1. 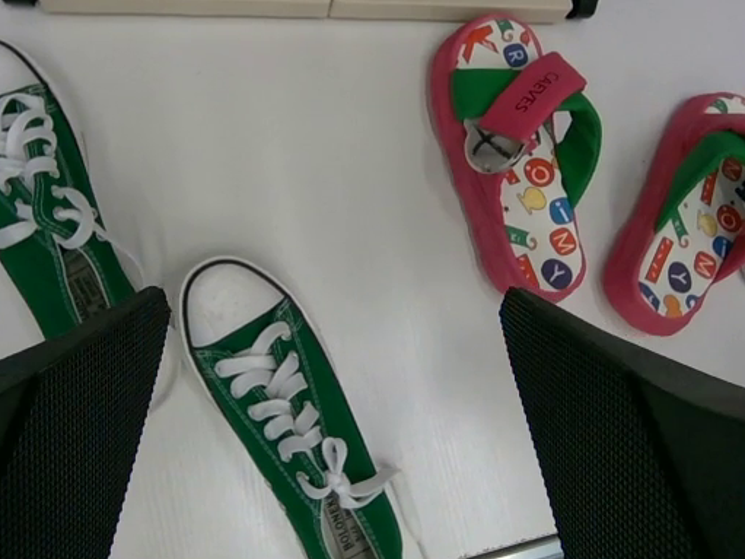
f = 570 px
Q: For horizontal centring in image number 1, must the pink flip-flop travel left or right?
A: left
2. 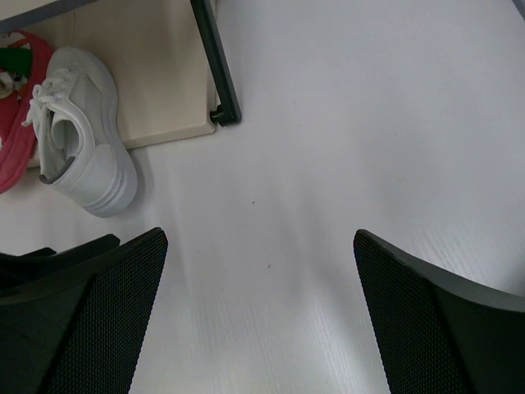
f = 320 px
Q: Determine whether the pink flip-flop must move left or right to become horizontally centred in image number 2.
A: right
